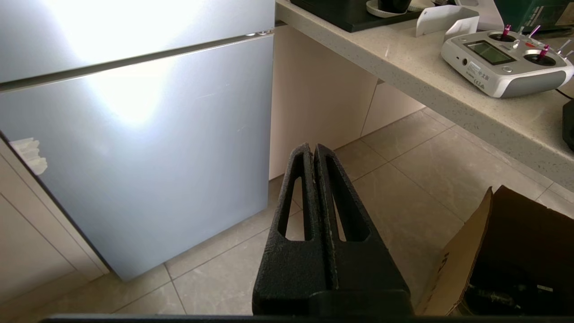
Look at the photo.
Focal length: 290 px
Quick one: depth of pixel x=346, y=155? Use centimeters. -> Looks like 155.0 centimeters.
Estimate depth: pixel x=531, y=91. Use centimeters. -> About 46.8 centimeters from the camera.
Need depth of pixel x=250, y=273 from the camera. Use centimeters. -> That's 109.2 centimeters.
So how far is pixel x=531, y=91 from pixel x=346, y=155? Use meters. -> Approximately 1.089 meters.
